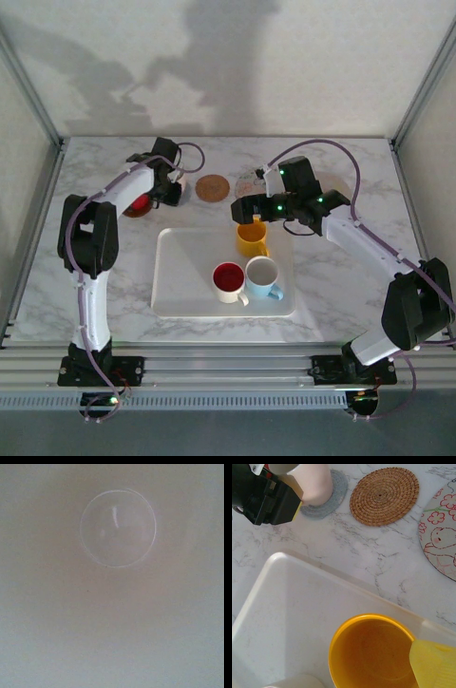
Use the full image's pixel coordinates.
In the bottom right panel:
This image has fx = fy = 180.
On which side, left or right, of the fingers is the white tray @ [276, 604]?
left
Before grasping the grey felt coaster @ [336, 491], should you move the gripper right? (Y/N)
Y
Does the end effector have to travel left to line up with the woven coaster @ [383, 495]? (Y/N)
N
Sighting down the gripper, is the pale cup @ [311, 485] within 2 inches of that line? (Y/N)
N
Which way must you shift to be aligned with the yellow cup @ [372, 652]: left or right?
right
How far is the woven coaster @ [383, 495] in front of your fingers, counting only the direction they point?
0.255 meters
